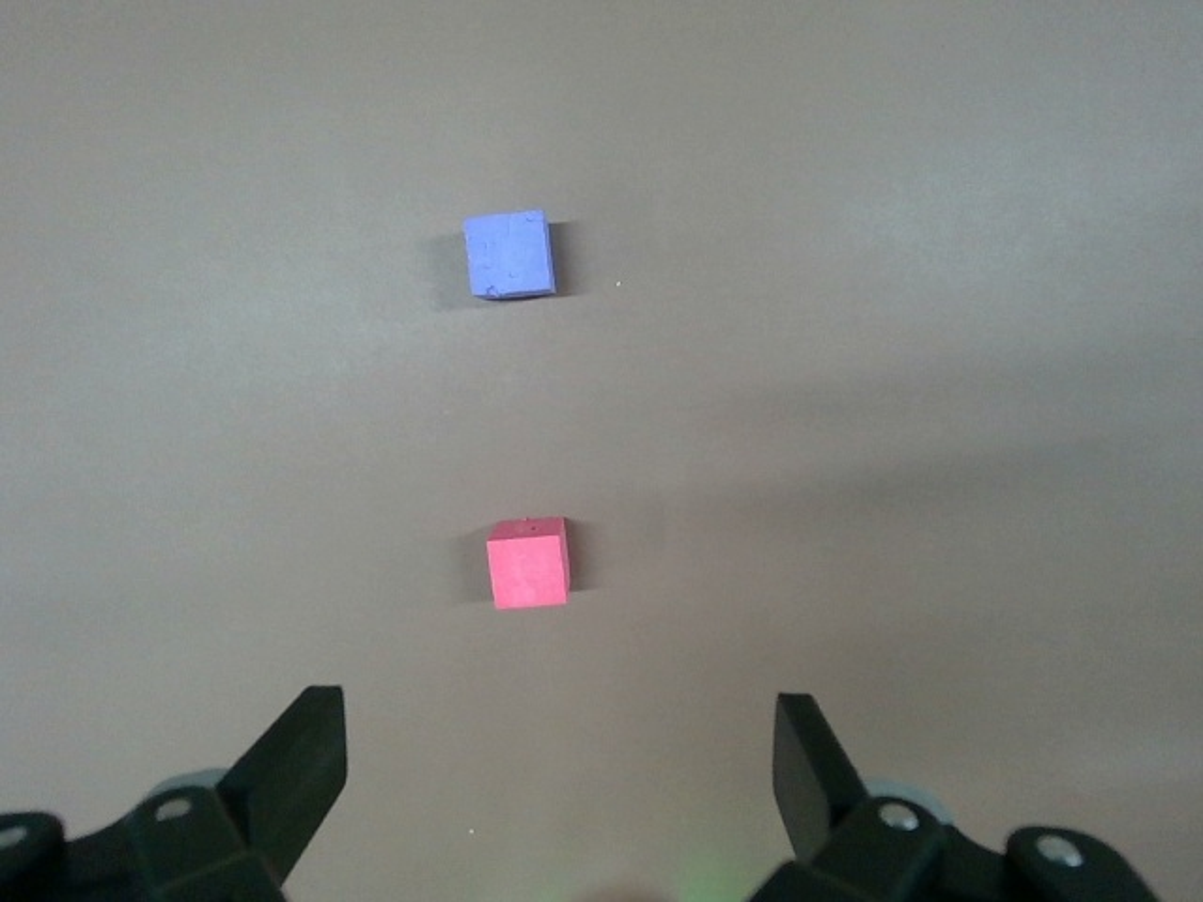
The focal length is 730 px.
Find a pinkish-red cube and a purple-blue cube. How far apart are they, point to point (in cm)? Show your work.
Pinkish-red cube: at (529, 549), depth ~ 58.9 cm
Purple-blue cube: at (508, 243), depth ~ 55.1 cm
Offset across the image ~ 23.7 cm
Depth offset = 58.9 - 55.1 = 3.8 cm
Straight-line distance = sqrt(offset across the image**2 + depth offset**2) = sqrt(23.7**2 + 3.8**2) = 24.0 cm
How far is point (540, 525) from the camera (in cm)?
62.2
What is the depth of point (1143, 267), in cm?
61.2
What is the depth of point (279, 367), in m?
0.620
